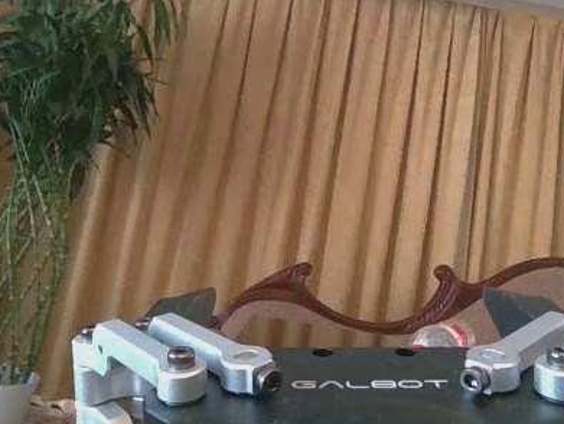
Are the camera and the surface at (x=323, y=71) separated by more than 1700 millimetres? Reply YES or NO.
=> YES.
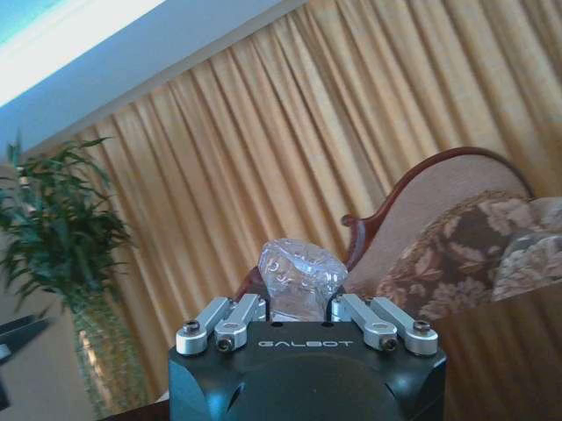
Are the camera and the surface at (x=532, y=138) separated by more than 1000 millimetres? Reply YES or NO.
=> YES.
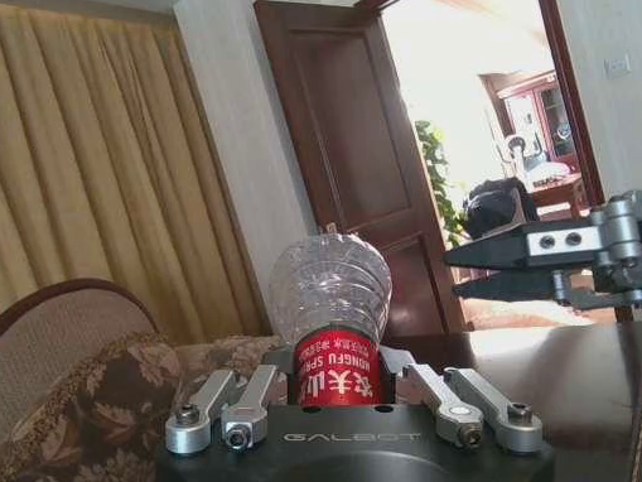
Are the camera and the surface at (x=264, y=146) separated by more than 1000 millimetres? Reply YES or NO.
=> YES.
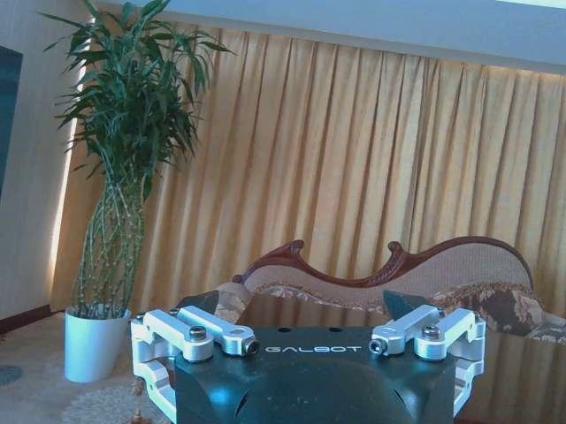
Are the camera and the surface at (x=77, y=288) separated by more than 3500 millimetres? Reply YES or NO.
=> NO.
